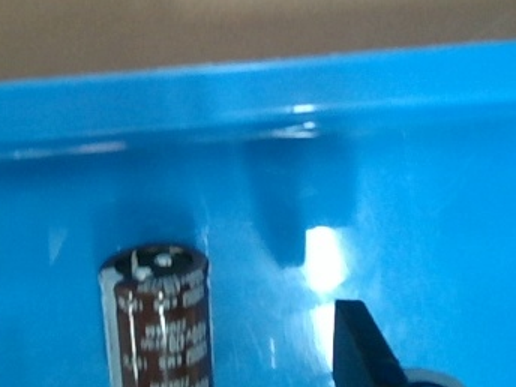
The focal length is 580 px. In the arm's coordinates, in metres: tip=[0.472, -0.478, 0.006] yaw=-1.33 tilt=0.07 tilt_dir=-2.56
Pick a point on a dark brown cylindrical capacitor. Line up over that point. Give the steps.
Dark brown cylindrical capacitor: pixel (152, 284)
Where the gripper would land: (161, 331)
Offset right in the picture: about -0.001 m
Offset up in the picture: about 0.020 m
Picture right, in the arm's axes = (cos(yaw), sin(yaw)) = (cos(-1.33), sin(-1.33)) = (0.238, -0.971)
Picture up, in the arm's axes = (-sin(yaw), cos(yaw)) = (0.971, 0.238)
Move = offset right * picture right + offset up * picture up = -0.001 * (0.238, -0.971) + 0.020 * (0.971, 0.238) = (0.019, 0.006) m
Goal = tip + move = (0.472, -0.478) + (0.019, 0.006) = (0.491, -0.472) m
Length of the move = sqrt(0.019^2 + 0.006^2) = 0.01992 m
Lined up before moving (within 0.02 m)? 0.01992 < 0.02, so yes
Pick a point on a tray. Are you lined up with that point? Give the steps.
Tray: pixel (479, 191)
Where the gripper would land: (161, 331)
Offset right in the picture: about 0.096 m
Offset up in the picture: about 0.035 m
Picture right, in the arm's axes = (cos(yaw), sin(yaw)) = (cos(-1.33), sin(-1.33)) = (0.238, -0.971)
Picture up, in the arm's axes = (-sin(yaw), cos(yaw)) = (0.971, 0.238)
Move = offset right * picture right + offset up * picture up = 0.096 * (0.238, -0.971) + 0.035 * (0.971, 0.238) = (0.057, -0.085) m
Goal = tip + move = (0.472, -0.478) + (0.057, -0.085) = (0.529, -0.563) m
Length of the move = sqrt(0.057^2 + (-0.085)^2) = 0.102 m
Lined up (within 0.02 m)? 0.102 >= 0.02, so no
